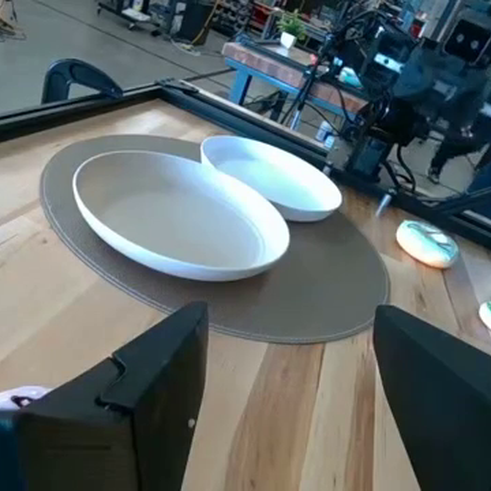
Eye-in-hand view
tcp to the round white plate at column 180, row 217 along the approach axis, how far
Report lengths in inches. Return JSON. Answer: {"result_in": 12.5}
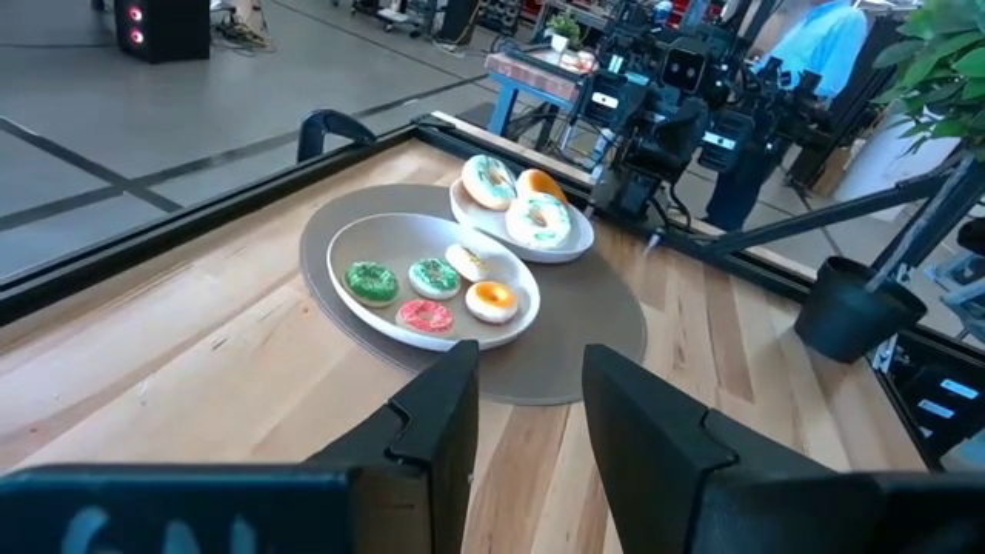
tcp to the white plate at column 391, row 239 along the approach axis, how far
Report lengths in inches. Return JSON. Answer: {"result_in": 15.8}
